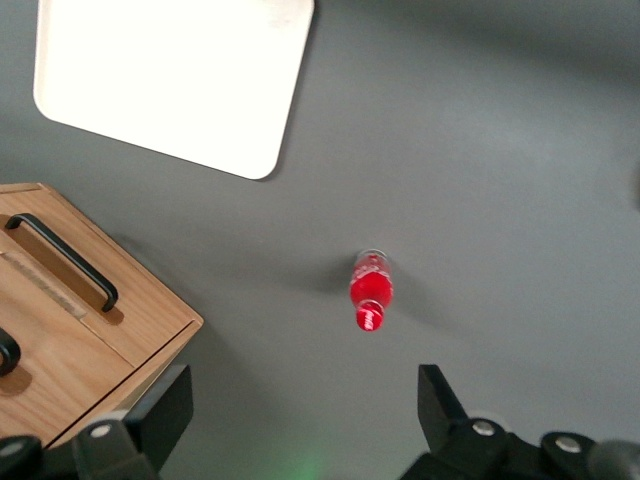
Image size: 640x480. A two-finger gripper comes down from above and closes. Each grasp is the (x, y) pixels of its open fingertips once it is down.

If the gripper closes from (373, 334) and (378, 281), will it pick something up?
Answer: Yes

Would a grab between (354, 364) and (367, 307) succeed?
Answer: No

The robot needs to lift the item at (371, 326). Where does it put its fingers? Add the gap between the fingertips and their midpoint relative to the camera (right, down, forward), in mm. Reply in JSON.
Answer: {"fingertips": [[346, 306], [392, 308]], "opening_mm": 50, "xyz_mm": [49, 74, 422]}

